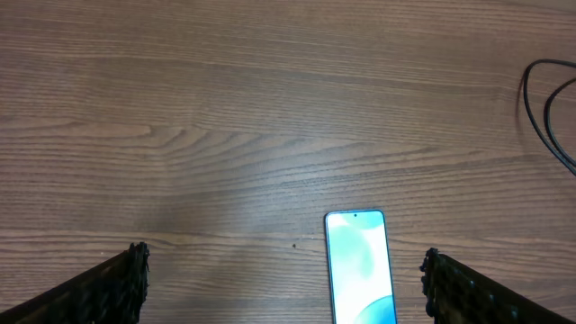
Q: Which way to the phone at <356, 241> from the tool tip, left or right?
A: right
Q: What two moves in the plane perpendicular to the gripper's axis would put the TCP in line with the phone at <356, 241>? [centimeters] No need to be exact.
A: right 8 centimetres, down 17 centimetres
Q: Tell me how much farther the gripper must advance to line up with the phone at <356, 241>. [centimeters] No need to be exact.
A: 20 centimetres
